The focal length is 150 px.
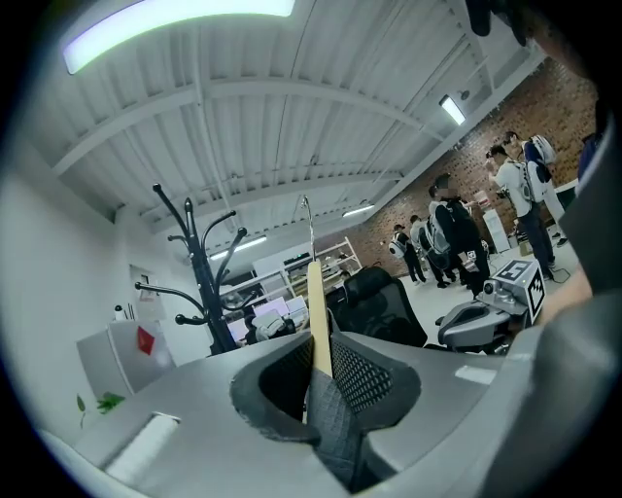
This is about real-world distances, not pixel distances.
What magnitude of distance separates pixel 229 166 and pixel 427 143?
3.825 metres

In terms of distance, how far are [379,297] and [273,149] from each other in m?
1.864

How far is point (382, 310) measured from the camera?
86.8 centimetres

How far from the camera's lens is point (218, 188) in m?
1.626

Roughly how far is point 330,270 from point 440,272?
2.442 m

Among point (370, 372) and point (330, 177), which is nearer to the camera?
point (370, 372)

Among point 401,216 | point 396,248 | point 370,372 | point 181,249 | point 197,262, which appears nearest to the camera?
point 370,372

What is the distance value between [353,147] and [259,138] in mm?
1442

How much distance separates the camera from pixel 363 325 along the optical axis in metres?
0.830

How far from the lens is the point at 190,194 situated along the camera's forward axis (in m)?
1.439

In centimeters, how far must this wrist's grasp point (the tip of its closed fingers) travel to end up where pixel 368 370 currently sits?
5.4

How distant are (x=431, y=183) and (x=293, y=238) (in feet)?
12.331

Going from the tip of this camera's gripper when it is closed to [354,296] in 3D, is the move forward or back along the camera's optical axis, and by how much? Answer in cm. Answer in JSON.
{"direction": "forward", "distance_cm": 77.4}

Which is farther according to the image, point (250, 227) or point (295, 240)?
point (295, 240)

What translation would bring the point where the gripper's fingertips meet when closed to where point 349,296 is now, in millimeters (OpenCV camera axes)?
(217, 226, 765)

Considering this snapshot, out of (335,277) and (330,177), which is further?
(335,277)

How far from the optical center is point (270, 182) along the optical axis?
2.001m

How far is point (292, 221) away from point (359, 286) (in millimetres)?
2945

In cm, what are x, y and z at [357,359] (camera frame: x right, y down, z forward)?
(2.5, 6.1, 6.9)

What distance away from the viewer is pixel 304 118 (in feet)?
4.080

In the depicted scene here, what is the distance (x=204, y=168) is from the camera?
1.269 m

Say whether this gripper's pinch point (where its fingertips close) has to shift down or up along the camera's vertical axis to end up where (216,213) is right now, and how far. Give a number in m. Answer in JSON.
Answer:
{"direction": "up", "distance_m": 0.577}

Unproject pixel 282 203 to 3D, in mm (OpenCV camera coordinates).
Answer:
(-591, -912, 2682)

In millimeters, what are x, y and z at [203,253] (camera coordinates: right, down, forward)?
(-310, 5, 358)

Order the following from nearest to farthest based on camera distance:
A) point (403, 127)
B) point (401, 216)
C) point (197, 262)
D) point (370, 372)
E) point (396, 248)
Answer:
1. point (370, 372)
2. point (197, 262)
3. point (403, 127)
4. point (396, 248)
5. point (401, 216)

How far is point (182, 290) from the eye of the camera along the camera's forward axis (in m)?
2.008

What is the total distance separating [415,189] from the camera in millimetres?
3090
